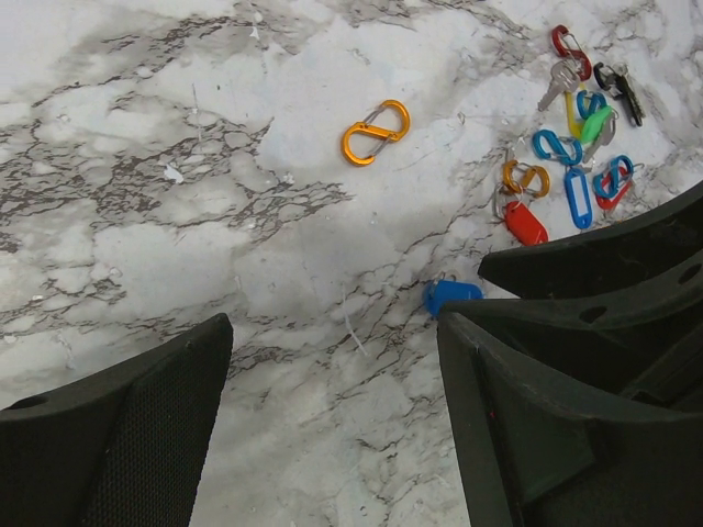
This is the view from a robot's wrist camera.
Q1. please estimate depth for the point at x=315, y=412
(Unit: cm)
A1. 22.2 cm from the camera.

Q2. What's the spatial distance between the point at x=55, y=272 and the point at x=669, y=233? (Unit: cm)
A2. Straight line: 24.9 cm.

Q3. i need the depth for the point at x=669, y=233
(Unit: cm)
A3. Its depth is about 17.3 cm.

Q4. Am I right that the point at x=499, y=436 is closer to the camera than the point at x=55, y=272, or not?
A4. Yep.

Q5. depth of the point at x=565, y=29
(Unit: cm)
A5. Depth: 33.4 cm.

